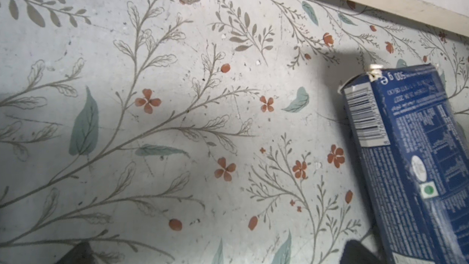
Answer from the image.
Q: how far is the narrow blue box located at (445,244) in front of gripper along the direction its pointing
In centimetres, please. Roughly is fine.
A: 3
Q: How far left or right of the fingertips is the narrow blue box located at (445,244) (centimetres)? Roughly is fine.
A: 13 to the right
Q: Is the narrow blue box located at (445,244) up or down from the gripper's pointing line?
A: down
